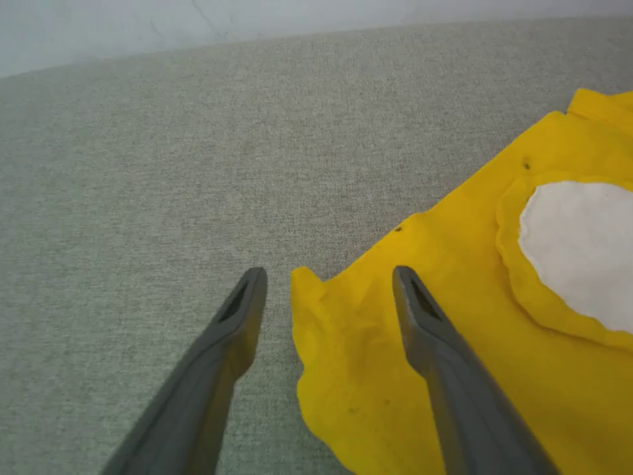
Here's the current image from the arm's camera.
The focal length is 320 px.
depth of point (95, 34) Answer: Roughly 37 cm
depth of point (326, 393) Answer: Roughly 11 cm
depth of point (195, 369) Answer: Roughly 7 cm
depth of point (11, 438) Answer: Roughly 12 cm
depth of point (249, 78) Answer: Roughly 22 cm
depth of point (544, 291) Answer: Roughly 11 cm
